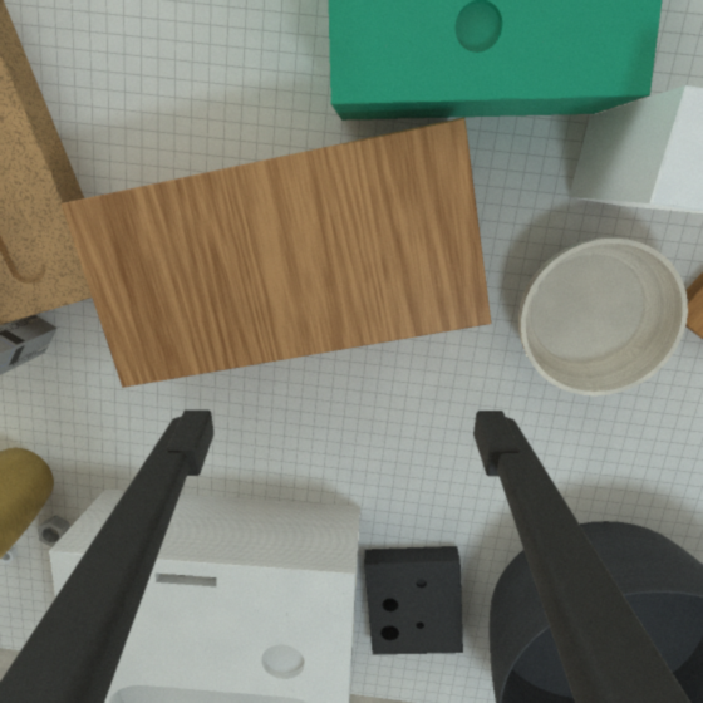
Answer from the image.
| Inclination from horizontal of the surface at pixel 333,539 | 90 degrees |
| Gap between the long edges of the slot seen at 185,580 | 0.2 inches |
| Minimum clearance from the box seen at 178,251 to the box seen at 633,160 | 2.1 inches |
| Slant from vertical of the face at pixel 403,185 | 90 degrees |
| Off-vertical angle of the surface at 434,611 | 90 degrees |
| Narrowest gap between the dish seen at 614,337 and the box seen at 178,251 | 0.7 inches |
